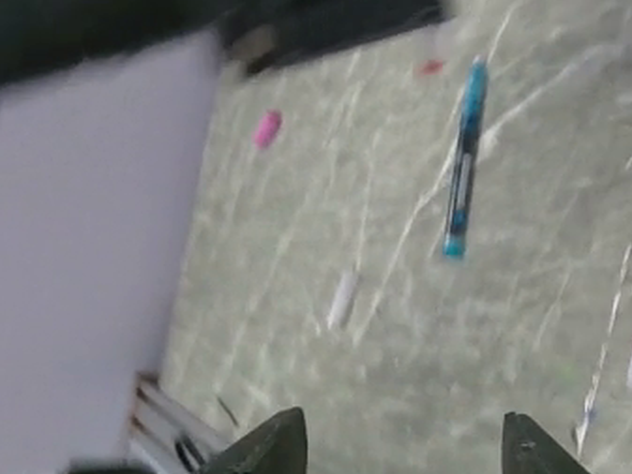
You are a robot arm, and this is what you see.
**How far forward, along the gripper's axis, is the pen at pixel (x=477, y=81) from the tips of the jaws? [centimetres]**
31.6 cm

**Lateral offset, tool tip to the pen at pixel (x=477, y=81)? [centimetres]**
Right by 3.3 cm

